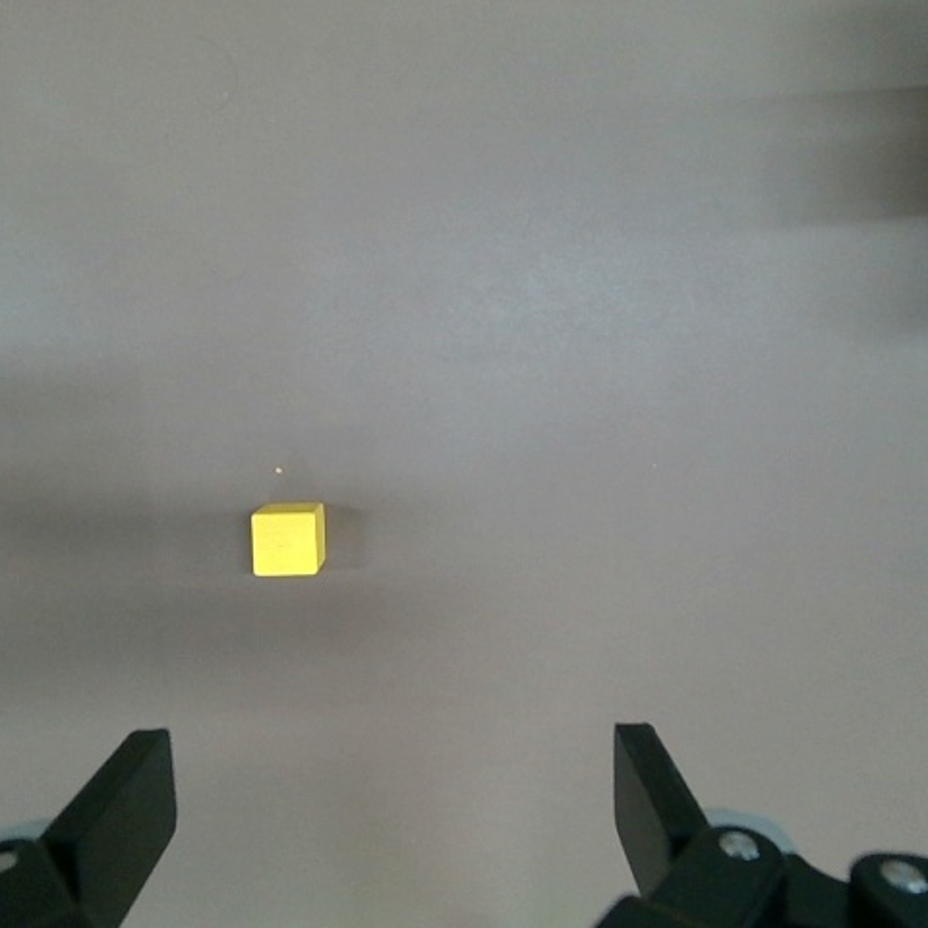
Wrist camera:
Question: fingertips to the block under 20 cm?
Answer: No

